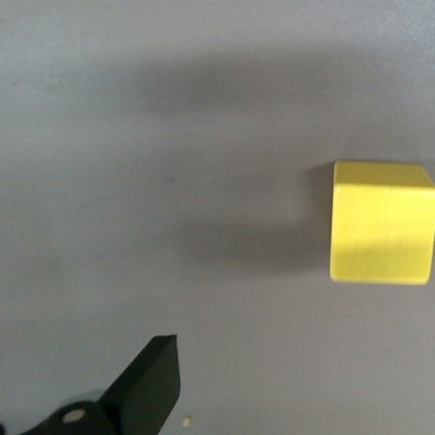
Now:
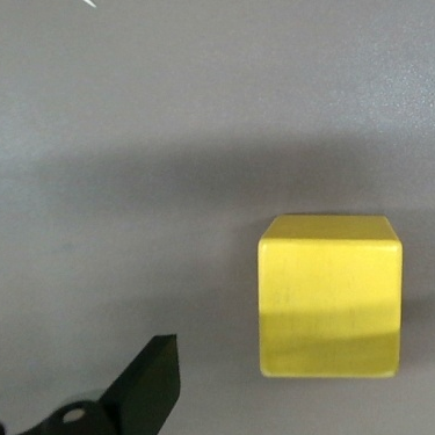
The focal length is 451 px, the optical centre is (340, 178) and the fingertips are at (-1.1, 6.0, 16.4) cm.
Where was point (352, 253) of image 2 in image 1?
[402, 197]
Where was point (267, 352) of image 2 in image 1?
[336, 265]
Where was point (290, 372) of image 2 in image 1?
[351, 277]
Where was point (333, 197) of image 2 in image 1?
[380, 146]
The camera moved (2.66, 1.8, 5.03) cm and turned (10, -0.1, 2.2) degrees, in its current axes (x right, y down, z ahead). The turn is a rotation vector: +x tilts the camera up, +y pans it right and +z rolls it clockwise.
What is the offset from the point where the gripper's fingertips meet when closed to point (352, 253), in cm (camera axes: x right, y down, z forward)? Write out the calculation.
In image 1: (402, 197)
Lens distortion: small
Without the rotation = (402, 197) rotated by (-10, 0.1, -2.2) degrees = (406, 275)
Shift in x = 406 - 352 = 54 px
Pixels from centre = 406 - 340 = 66 px
Depth = (focal length * move right - pixels from centre * move ahead) / shift = (451 * 2.66 - 66 * 5.03) / 54 = (1199.66 - 331.98) / 54 = 867.68 / 54 = 16.1 cm
Right of the camera = (x - centre x) * depth / focal length = (352 - 340) * 16.1 / 451 = 0.4 cm
Down from the camera = (y - centre y) * depth / focal length = (253 - 178) * 16.1 / 451 = 2.7 cm
From the fingertips = (right, down, depth) - fingertips = (0.4, 2.7, 16.1) - (-1.1, 6.0, 16.4) = (1.5, -3.3, -0.3) cm
Between the fingers? no
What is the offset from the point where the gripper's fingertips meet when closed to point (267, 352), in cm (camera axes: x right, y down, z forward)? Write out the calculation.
In image 1: (336, 265)
Lens distortion: small
Without the rotation = (336, 265) rotated by (-10, 0.1, -2.2) degrees = (342, 350)
Shift in x = 342 - 267 = 75 px
Pixels from centre = 342 - 340 = 2 px
Depth = (focal length * move right - pixels from centre * move ahead) / shift = (451 * 2.66 - 2 * 5.03) / 75 = (1199.66 - 10.06) / 75 = 1189.6 / 75 = 15.9 cm
Right of the camera = (x - centre x) * depth / focal length = (267 - 340) * 15.9 / 451 = -2.6 cm
Down from the camera = (y - centre y) * depth / focal length = (352 - 178) * 15.9 / 451 = 6.1 cm
From the fingertips = (right, down, depth) - fingertips = (-2.6, 6.1, 15.9) - (-1.1, 6.0, 16.4) = (-1.5, 0.1, -0.5) cm
Between the fingers? yes
